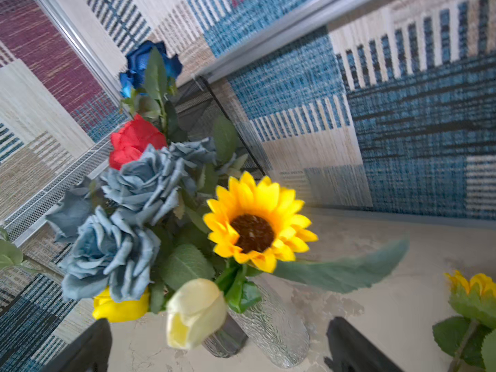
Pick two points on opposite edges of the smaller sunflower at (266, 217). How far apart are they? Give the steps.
Real size: about 6.9 cm
Edge pixels: (212, 241), (303, 202)
Apparent size = sqrt((303 - 212)^2 + (241 - 202)^2) = 99 px
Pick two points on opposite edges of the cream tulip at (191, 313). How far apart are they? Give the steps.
Real size: about 3.1 cm
Edge pixels: (174, 293), (209, 335)
Apparent size = sqrt((209 - 174)^2 + (335 - 293)^2) = 55 px
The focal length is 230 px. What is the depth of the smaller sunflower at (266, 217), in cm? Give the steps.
Depth = focal length * real size / apparent size = 230 * 6.9 / 99 = 16.0 cm
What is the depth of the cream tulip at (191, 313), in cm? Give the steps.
Depth = focal length * real size / apparent size = 230 * 3.1 / 55 = 13.0 cm
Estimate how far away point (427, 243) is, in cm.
40.0
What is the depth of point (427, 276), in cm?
36.8
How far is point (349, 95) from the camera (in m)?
0.391
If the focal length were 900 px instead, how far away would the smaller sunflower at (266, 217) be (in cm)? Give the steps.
Depth = focal length * real size / apparent size = 900 * 6.9 / 99 = 62.7 cm
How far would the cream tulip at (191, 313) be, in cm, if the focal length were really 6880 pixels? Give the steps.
Depth = focal length * real size / apparent size = 6880 * 3.1 / 55 = 387.8 cm
